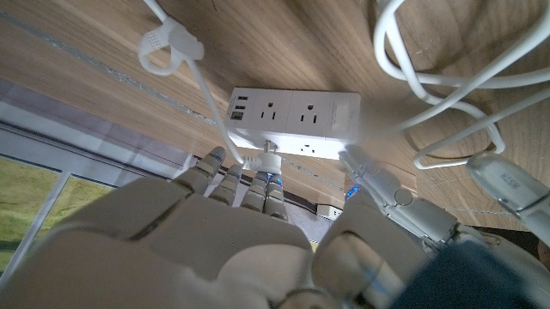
Estimate the camera's range to pixel (425, 161).
Options: 29.3 cm | 20.9 cm | 14.9 cm | 10.7 cm
-> 29.3 cm
dist pixel (292, 63) to pixel (201, 140)?
Options: 49.3 cm | 29.5 cm
-> 29.5 cm
Say the depth of pixel (296, 95).
Options: 84.7 cm | 9.8 cm | 20.1 cm | 41.3 cm
-> 20.1 cm
I want to know how far pixel (227, 83) is from the camera.
Options: 9.3 cm | 14.5 cm | 22.4 cm | 34.8 cm
-> 22.4 cm
Does the gap between the lens and pixel (175, 96) exceed 20 cm?
Options: No | Yes
-> Yes
What's the distance from my viewpoint to pixel (201, 140)?
Options: 59.1 cm | 41.1 cm
-> 41.1 cm
How far away from the viewer does pixel (292, 63) sit?
Options: 8.3 cm | 17.9 cm
-> 17.9 cm
Estimate how far pixel (131, 148) lies from pixel (175, 96) in the physical scene.
Options: 59.7 cm | 28.4 cm
-> 28.4 cm
